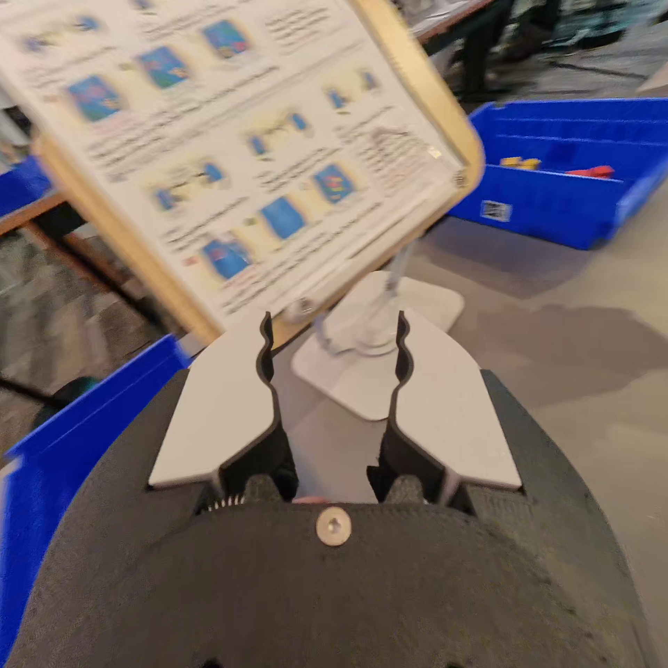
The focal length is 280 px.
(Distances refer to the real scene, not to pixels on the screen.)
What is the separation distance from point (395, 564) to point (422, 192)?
0.947 ft

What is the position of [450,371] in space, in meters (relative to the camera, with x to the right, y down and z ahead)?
(0.037, 0.012, 0.088)

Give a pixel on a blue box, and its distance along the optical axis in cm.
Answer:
(564, 202), 36.3 cm

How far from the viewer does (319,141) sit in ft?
0.809

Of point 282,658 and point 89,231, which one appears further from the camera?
point 89,231

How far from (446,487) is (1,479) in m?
0.677

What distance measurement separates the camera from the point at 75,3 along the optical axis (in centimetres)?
21.5

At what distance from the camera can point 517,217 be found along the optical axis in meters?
0.424

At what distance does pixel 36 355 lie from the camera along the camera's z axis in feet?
6.536

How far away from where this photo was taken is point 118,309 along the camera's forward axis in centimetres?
206.6

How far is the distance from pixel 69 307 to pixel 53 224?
1.570 metres

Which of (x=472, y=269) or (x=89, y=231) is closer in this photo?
(x=472, y=269)

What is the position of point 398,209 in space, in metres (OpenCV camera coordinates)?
(0.059, -0.115, 0.258)

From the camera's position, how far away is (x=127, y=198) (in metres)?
0.204

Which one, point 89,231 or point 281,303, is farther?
point 89,231

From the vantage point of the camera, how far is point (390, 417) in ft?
0.242

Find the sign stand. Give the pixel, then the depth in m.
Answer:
[376,347], 0.380 m

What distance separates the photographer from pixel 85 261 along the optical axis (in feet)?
4.830

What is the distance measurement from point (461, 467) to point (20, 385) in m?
1.908
